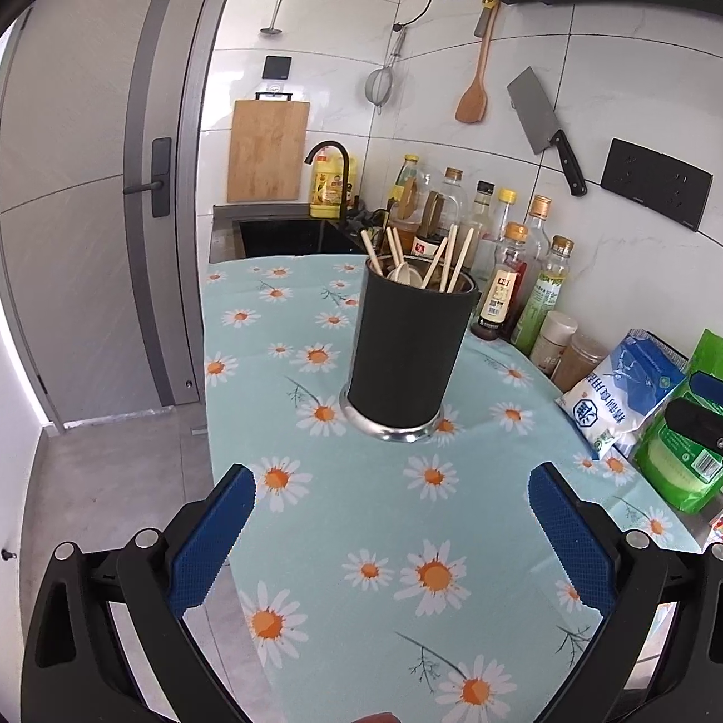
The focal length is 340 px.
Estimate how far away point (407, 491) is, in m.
0.304
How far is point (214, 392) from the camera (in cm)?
35.6
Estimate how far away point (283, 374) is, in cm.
40.5
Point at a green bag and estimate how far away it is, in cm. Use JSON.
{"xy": [681, 457], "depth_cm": 31.5}
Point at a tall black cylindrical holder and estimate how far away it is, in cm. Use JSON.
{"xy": [409, 332], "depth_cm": 28.8}
